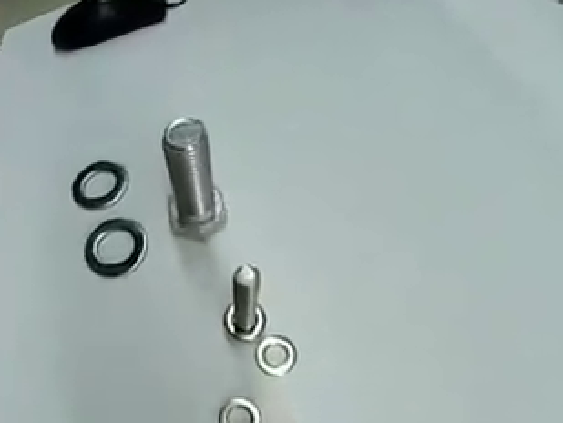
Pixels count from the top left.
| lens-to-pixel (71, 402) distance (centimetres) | 14.5 |
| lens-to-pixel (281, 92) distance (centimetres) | 27.1 |
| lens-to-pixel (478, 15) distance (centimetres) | 43.2 |
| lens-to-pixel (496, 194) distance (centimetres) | 24.5 |
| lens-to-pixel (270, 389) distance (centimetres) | 16.1 |
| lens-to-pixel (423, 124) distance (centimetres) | 27.1 |
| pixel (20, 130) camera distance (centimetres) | 23.8 |
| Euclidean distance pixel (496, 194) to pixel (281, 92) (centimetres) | 16.8 |
